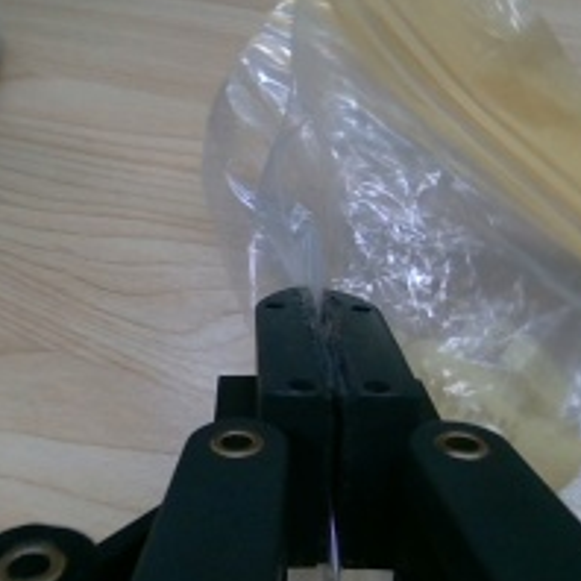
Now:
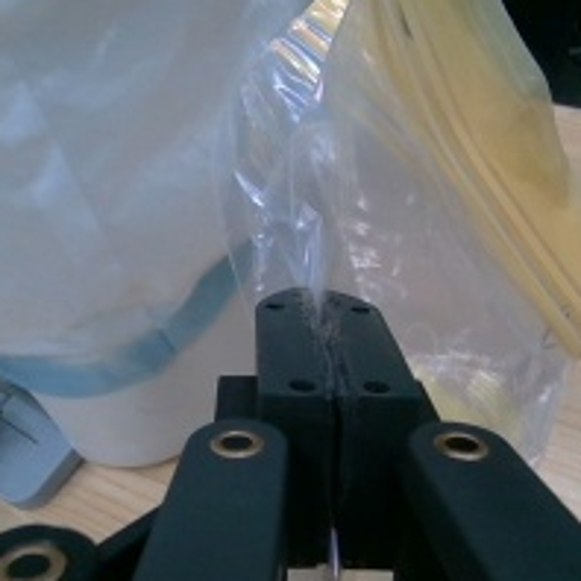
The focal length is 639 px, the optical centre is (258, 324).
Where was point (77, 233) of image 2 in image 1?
out of view
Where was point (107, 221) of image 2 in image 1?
out of view
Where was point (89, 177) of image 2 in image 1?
out of view
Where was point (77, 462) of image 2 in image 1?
out of view
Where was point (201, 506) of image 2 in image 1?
on the gripper
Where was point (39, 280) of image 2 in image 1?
out of view
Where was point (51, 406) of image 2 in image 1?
out of view
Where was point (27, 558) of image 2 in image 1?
on the gripper
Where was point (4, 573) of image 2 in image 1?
on the gripper
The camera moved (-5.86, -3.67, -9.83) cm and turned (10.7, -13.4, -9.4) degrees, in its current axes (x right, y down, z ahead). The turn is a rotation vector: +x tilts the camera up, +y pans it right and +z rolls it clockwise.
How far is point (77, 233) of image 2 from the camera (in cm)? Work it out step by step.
Same point in image 1: out of view, so can't triangulate
Estimated depth ≈ 16.6 cm
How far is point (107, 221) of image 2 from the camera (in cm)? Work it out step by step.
Same point in image 1: out of view, so can't triangulate
Estimated depth ≈ 16.8 cm
